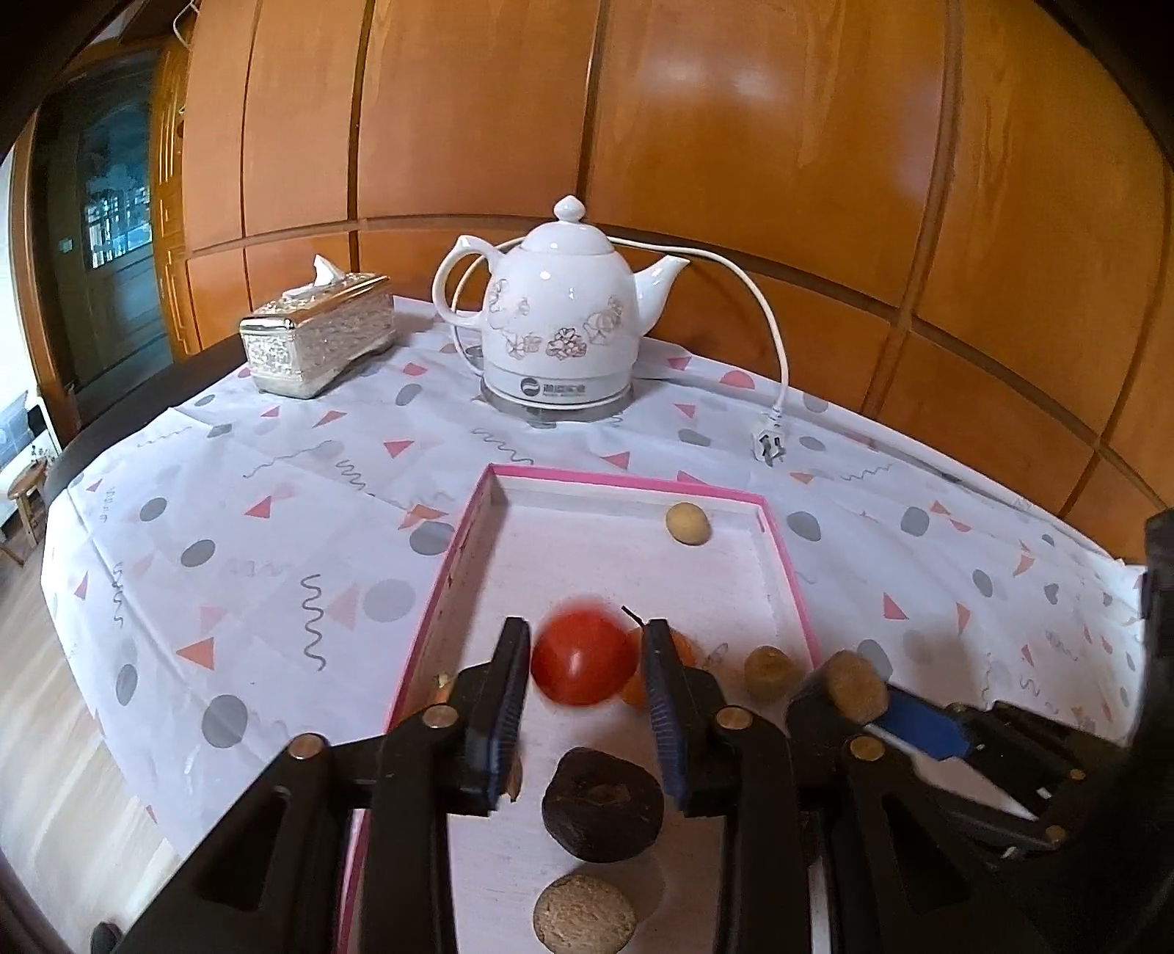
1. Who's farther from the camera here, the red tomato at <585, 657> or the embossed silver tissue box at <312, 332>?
The embossed silver tissue box.
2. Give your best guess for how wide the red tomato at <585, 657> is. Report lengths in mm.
26 millimetres.
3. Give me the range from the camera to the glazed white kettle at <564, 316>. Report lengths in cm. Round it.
34 centimetres.
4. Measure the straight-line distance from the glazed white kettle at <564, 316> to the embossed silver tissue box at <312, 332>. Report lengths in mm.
271 millimetres.
